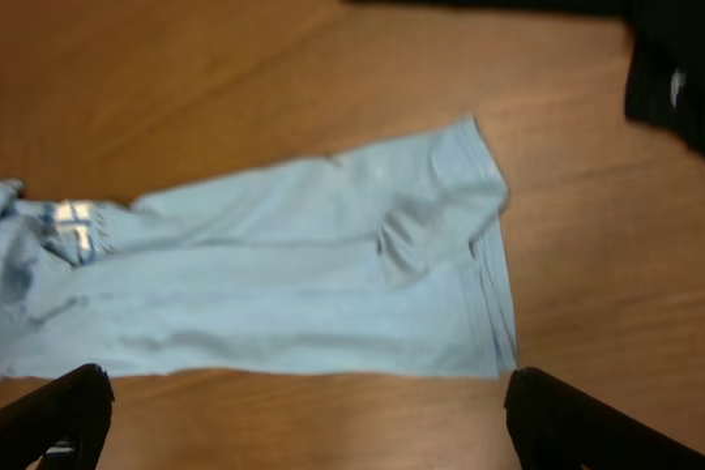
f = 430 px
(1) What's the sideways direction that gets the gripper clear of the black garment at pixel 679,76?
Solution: left
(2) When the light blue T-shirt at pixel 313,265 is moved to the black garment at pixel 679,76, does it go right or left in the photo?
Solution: right
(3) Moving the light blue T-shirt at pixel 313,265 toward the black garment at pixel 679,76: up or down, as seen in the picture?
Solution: up
